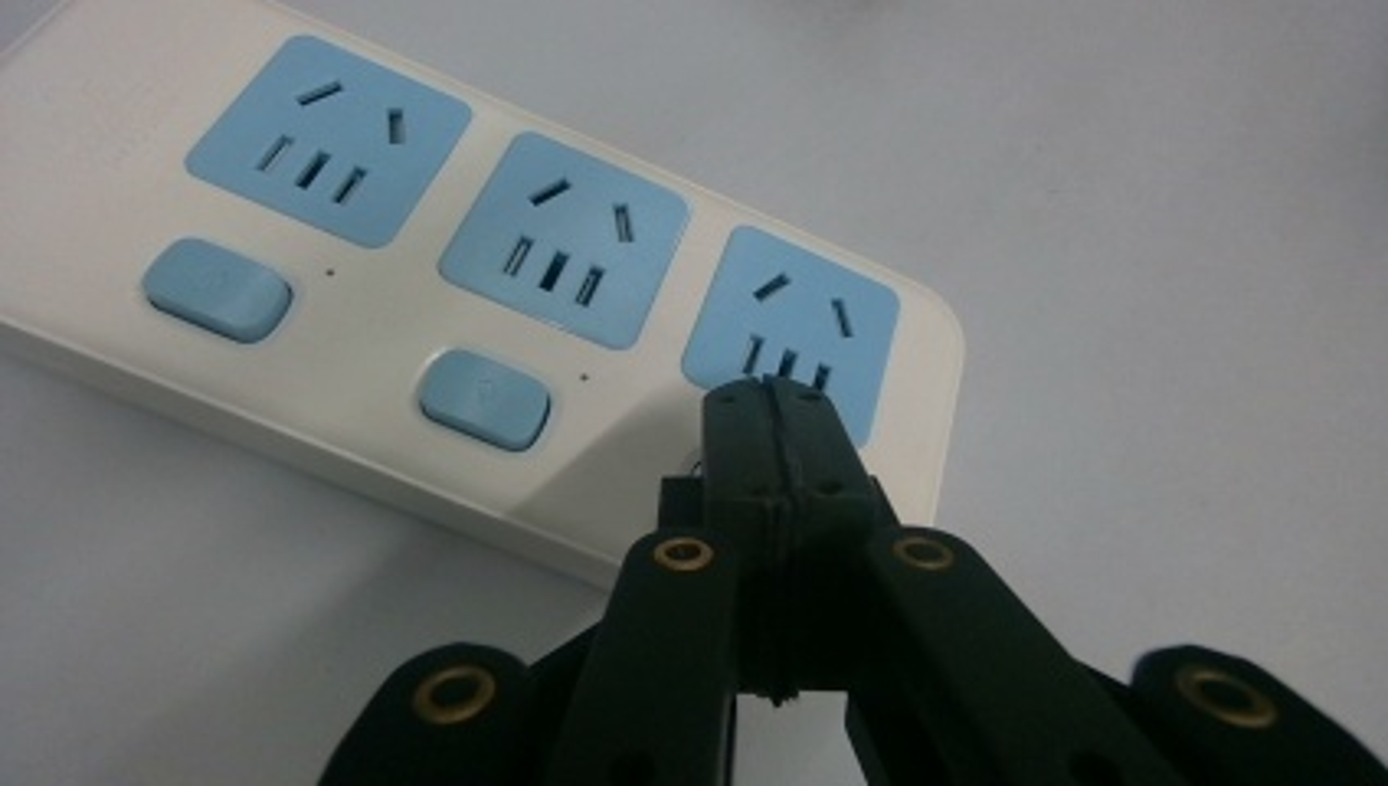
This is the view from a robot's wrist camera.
### Tapping the power strip near (338, 260) on its right edge sends it which way, toward the centre or away from the centre of the image? Format: JSON
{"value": "away from the centre"}

### If the photo were mistakenly rotated 180 degrees and then flipped top-to-bottom, which side of centre would the blue switch near (479, 397) be on, left or right? Format: JSON
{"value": "right"}

### Which way should the power strip near (338, 260) slide to get closer to the centre of the photo, left or right? Format: JSON
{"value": "right"}

